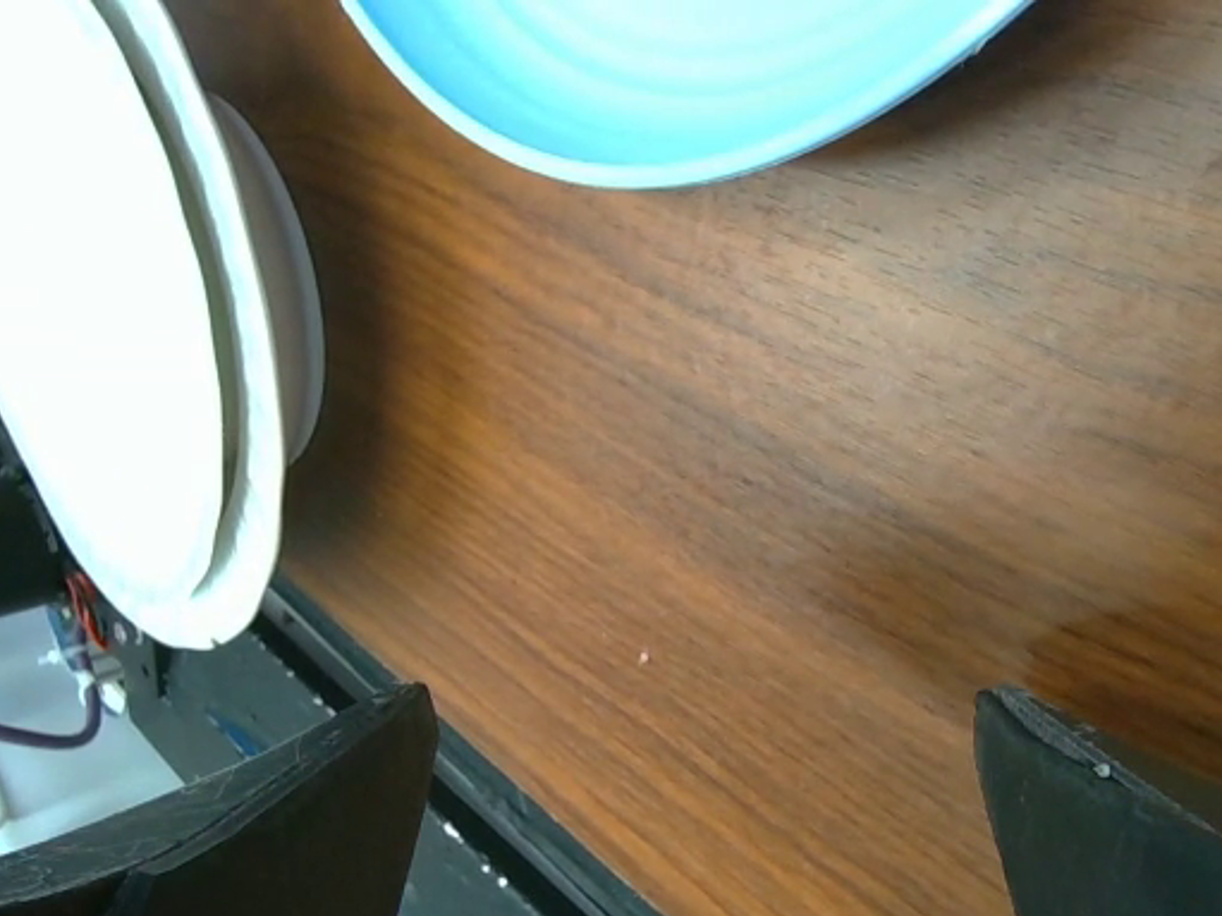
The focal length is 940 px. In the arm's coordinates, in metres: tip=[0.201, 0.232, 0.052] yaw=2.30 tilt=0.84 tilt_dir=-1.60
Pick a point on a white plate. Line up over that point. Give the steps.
White plate: pixel (58, 226)
Where the gripper would land: (843, 624)
Gap right in the image ≈ -0.261 m
Gap up in the image ≈ 0.077 m
Image right, in the arm's axes = (cos(yaw), sin(yaw)) = (cos(2.30), sin(2.30)) = (-0.666, 0.746)
Image up, in the arm's axes = (-sin(yaw), cos(yaw)) = (-0.746, -0.666)
Move = gap right × image right + gap up × image up = -0.261 × (-0.666, 0.746) + 0.077 × (-0.746, -0.666) = (0.116, -0.246) m
Target = tip + move = (0.201, 0.232) + (0.116, -0.246) = (0.317, -0.014) m
Distance to move = √(0.116² + (-0.246)²) = 0.272 m
Lined up to begin with (within 0.02 m)? 0.272 ≥ 0.02, so no
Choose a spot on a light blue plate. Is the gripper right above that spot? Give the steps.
Light blue plate: pixel (606, 94)
Where the gripper would land: (843, 624)
Gap right in the image ≈ -0.042 m
Gap up in the image ≈ 0.094 m
Image right, in the arm's axes = (cos(yaw), sin(yaw)) = (cos(2.30), sin(2.30)) = (-0.666, 0.746)
Image up, in the arm's axes = (-sin(yaw), cos(yaw)) = (-0.746, -0.666)
Move = gap right × image right + gap up × image up = -0.042 × (-0.666, 0.746) + 0.094 × (-0.746, -0.666) = (-0.042, -0.094) m
Target = tip + move = (0.201, 0.232) + (-0.042, -0.094) = (0.159, 0.138) m
Distance to move = √((-0.042)² + (-0.094)²) = 0.103 m
Lined up (within 0.02 m)? 0.103 ≥ 0.02, so no
